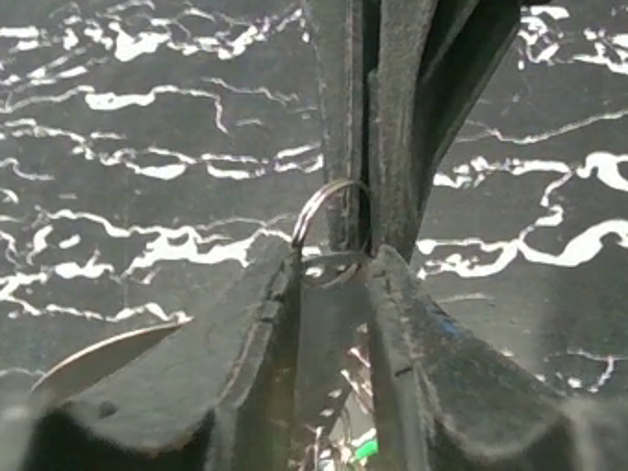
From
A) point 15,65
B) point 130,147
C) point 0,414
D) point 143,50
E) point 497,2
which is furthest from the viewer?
point 15,65

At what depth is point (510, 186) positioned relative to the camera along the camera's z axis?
1.250 feet

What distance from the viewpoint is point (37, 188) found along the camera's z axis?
1.594ft

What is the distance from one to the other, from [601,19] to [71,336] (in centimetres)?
32.7

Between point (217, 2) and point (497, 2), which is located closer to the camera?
point (497, 2)

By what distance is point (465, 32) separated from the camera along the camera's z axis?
17.6 cm

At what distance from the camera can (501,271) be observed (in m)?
0.356

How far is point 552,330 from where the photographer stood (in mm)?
332

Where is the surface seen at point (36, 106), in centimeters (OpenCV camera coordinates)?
(-18.6, -8.7, 53.8)

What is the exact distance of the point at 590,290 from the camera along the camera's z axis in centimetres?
33.7

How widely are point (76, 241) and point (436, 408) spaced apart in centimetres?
40.1

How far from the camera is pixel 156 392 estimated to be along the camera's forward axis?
8.0 centimetres

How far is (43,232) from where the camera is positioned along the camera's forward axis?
0.459 meters

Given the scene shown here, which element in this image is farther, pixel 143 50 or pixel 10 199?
pixel 143 50

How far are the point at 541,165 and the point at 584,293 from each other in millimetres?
74

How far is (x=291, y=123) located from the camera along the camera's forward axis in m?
0.453

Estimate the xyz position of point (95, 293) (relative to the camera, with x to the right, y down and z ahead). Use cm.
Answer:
(-11.2, 2.9, 42.0)

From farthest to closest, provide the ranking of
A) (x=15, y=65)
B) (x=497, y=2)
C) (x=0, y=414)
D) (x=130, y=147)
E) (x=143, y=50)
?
(x=15, y=65) → (x=143, y=50) → (x=130, y=147) → (x=497, y=2) → (x=0, y=414)

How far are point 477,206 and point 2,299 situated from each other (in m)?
0.255

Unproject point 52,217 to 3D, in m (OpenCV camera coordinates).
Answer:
(-0.149, -0.011, 0.465)

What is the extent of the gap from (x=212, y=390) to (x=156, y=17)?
1.702 ft

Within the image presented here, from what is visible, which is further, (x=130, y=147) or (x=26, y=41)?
(x=26, y=41)

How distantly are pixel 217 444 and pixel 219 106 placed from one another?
16.65 inches
